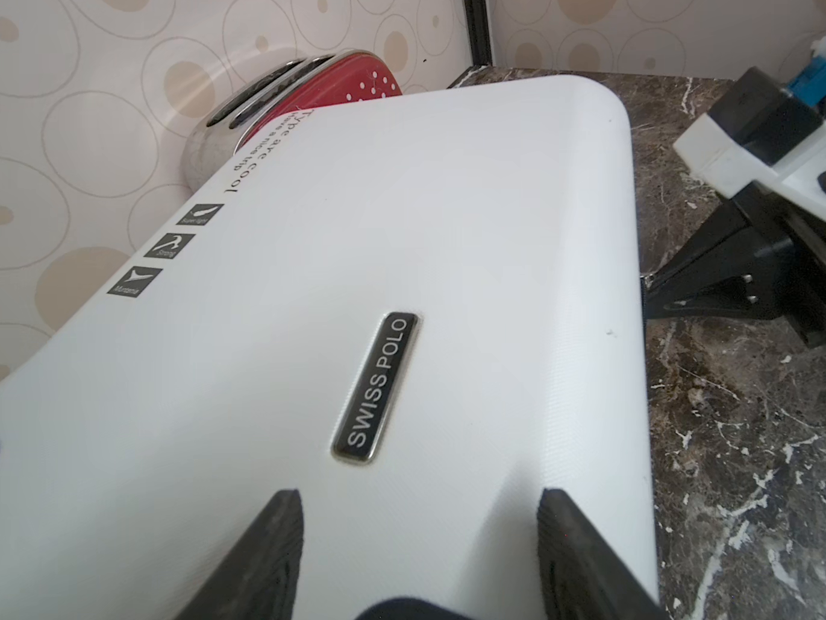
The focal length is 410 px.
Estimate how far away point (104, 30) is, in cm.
41.1
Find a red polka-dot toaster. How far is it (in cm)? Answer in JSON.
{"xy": [341, 78], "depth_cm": 44.5}
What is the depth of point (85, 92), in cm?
41.4
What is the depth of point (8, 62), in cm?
36.8
